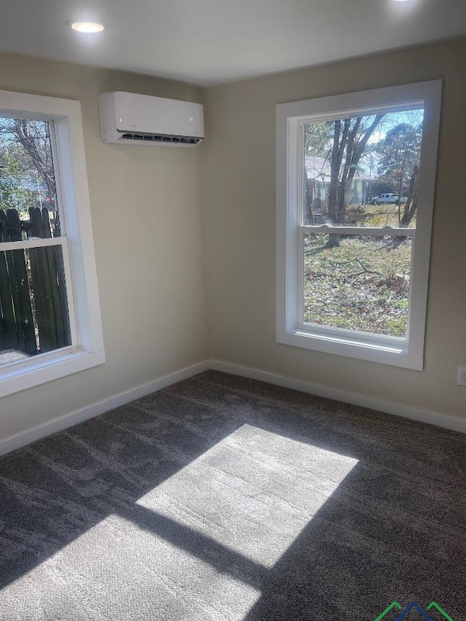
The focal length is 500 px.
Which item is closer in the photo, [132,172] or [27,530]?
[27,530]

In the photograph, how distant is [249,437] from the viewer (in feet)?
10.3

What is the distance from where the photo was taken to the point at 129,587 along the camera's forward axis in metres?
1.97

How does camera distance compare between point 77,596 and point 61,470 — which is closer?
point 77,596

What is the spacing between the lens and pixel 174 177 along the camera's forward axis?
12.5 ft

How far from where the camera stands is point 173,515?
2.41 metres

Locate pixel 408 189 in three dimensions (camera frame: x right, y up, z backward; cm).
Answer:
(111, 77, -316)

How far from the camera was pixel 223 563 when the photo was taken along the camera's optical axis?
209 cm

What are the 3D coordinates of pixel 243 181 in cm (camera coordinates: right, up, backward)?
(8, 98, -379)

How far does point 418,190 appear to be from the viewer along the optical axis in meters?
3.03

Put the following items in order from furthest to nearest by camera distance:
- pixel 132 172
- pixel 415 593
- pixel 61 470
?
pixel 132 172 → pixel 61 470 → pixel 415 593

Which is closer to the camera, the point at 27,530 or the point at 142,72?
the point at 27,530

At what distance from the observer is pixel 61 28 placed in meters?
2.32

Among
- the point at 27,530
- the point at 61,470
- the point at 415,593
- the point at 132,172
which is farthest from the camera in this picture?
the point at 132,172

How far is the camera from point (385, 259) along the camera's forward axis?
3329 mm

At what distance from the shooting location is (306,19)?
2.29 meters

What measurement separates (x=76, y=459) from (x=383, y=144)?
108 inches

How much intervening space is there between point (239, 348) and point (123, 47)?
2.36 meters

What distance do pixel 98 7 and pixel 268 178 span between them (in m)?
1.82

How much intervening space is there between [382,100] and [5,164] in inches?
90.0

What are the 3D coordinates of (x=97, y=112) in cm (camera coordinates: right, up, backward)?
(-87, 128, -321)

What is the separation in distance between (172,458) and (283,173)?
6.84 feet

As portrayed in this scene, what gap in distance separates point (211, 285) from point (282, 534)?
2340 mm
